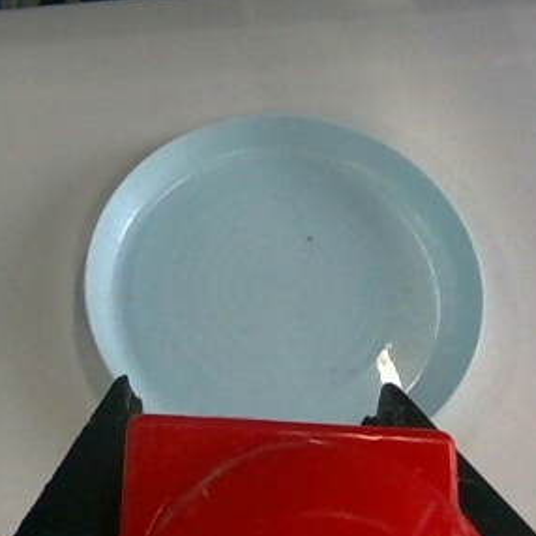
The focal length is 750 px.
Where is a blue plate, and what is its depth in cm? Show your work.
Position in the image: (278, 265)
Endpoints: (88, 257), (479, 278)
Size in pixels = √((479 - 88)² + (278 - 257)²) = 392 px
Real size ≈ 18.4 cm
Distance = focal length × real size / size in pixels = 750 × 18.4 / 392 = 35.2 cm
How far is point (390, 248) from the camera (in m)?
0.37
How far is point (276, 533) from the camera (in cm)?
6.4
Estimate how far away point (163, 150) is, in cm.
38.8
